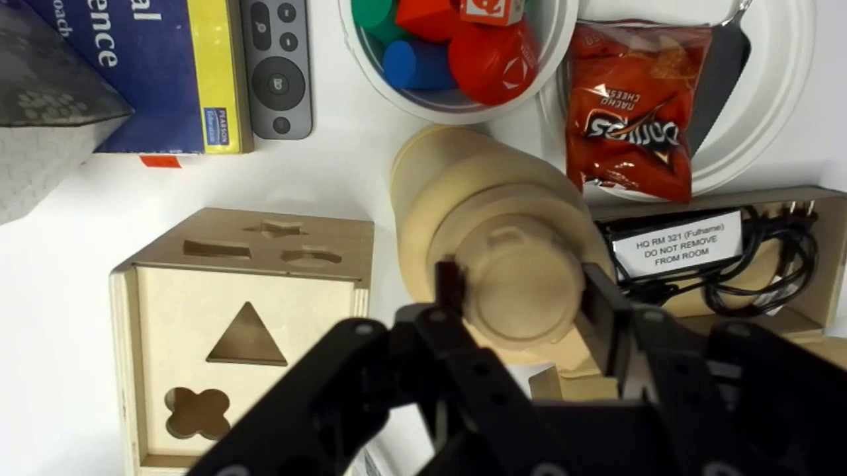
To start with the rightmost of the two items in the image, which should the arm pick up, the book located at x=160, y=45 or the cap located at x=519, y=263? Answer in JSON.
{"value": "the cap"}
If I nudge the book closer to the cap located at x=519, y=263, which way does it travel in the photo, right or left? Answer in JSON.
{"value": "right"}
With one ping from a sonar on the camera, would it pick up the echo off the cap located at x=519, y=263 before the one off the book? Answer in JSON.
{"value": "yes"}
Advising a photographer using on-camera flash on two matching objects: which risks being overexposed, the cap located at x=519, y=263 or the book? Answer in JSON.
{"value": "the cap"}
